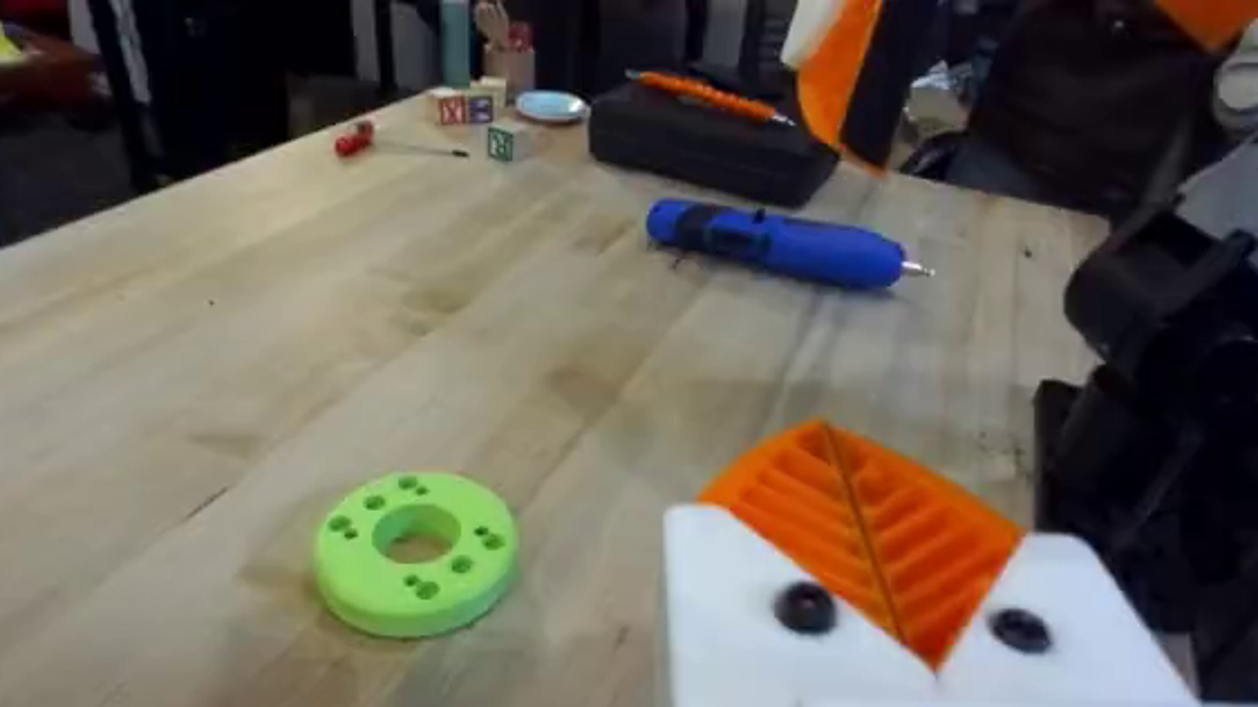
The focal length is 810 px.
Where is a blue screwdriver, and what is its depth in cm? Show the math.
Position in the image: (777, 242)
Endpoints: (648, 217), (927, 272)
Size in the image = sqrt((927 - 648)**2 + (272 - 217)**2) = 284 px
Actual size ~ 23.5 cm
Distance = focal length * actual size / size in the image = 810 * 23.5 / 284 = 67.0 cm
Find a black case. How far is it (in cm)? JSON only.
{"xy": [712, 135], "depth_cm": 77.1}
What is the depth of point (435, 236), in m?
0.662
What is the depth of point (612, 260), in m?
0.657
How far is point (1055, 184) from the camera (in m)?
0.995
